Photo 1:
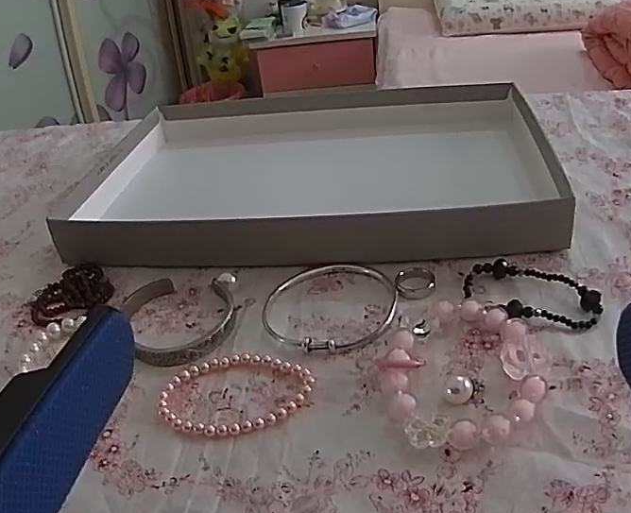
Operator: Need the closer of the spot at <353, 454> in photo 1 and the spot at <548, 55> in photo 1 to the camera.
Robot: the spot at <353, 454> in photo 1
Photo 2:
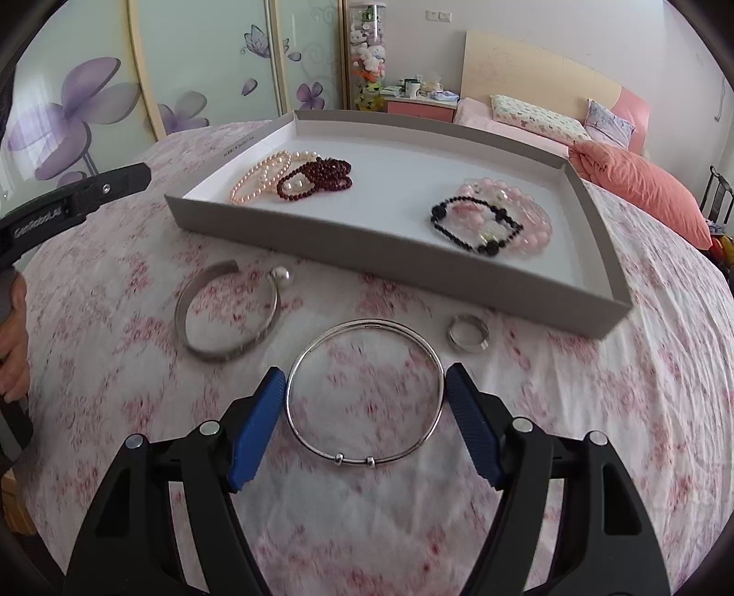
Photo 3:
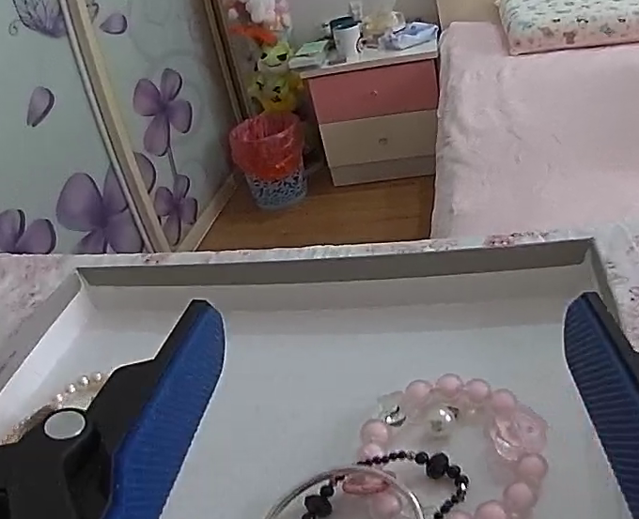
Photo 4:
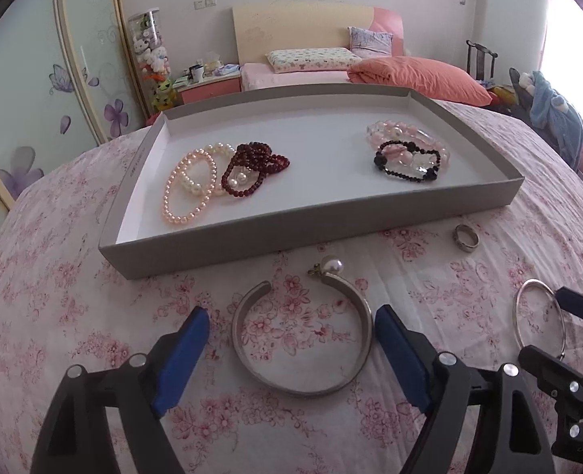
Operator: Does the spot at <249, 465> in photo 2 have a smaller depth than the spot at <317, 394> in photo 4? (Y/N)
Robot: Y
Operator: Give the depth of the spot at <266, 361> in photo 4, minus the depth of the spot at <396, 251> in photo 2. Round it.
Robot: -0.03 metres
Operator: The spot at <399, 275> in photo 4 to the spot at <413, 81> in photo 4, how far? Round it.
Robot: 1.14 metres
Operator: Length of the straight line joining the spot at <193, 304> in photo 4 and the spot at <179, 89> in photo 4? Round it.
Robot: 1.87 metres
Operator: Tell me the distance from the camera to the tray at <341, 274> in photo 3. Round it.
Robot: 0.32 metres
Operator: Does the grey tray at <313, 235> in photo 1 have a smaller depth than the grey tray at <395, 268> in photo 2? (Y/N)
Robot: N
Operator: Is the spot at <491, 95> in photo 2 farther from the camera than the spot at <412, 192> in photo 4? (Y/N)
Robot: Y
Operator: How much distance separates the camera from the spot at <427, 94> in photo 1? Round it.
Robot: 0.48 metres
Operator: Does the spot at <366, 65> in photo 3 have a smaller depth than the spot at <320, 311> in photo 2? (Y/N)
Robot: N
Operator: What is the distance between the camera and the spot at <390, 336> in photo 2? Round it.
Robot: 0.14 metres
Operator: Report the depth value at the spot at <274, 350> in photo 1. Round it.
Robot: 0.29 metres
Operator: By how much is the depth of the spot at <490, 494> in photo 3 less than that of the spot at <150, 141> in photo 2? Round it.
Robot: 0.42 metres
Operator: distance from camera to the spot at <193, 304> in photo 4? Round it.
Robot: 0.13 metres
